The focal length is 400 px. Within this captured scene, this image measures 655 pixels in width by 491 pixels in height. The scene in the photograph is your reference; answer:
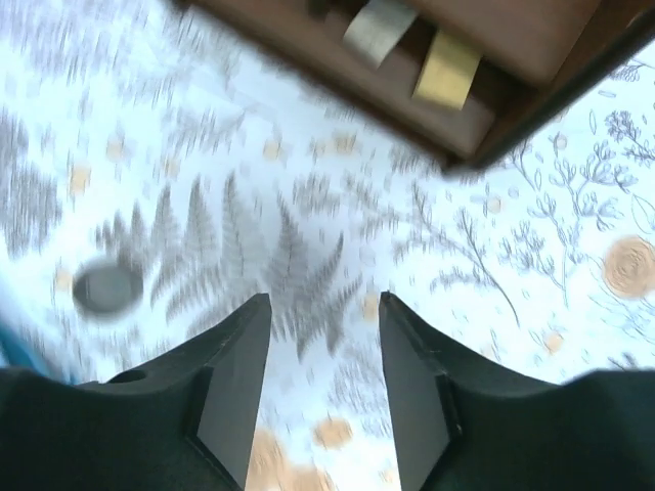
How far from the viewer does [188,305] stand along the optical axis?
0.769 feet

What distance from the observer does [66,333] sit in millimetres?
232

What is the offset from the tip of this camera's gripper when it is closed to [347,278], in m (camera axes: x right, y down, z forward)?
(0.013, -0.002, 0.089)

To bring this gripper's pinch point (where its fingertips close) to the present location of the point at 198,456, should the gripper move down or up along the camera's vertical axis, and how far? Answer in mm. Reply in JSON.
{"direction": "down", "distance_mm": 17}

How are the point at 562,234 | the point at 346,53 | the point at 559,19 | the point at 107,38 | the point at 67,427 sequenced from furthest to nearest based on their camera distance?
the point at 562,234 → the point at 107,38 → the point at 346,53 → the point at 559,19 → the point at 67,427

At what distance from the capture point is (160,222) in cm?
23.0

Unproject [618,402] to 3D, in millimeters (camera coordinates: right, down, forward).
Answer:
(24, 12, 32)

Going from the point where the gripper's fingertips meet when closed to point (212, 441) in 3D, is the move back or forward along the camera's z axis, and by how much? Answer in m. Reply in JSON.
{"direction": "back", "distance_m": 0.073}

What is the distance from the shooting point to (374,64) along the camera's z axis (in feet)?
0.59

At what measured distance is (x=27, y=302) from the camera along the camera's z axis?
0.23 metres

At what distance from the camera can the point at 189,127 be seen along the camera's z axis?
0.23m

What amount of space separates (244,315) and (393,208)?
14.2 centimetres

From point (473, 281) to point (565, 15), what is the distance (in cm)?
14.3

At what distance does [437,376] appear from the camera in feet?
0.24

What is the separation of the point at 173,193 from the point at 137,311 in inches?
2.82

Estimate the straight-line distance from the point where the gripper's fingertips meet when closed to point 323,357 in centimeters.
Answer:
10.2

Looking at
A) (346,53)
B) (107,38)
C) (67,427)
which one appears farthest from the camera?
(107,38)

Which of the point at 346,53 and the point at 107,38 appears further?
the point at 107,38

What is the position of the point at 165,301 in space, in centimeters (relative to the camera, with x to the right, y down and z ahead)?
(-9.5, 3.0, 23.3)

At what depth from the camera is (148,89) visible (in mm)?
225

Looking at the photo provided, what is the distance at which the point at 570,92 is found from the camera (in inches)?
5.43

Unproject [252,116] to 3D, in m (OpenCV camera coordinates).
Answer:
(-0.043, -0.076, 0.228)

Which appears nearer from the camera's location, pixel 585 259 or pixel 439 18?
pixel 439 18

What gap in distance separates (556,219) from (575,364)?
0.09 metres

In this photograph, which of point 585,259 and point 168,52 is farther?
point 585,259

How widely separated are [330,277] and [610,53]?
0.16 m

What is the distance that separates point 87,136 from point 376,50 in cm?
16.6
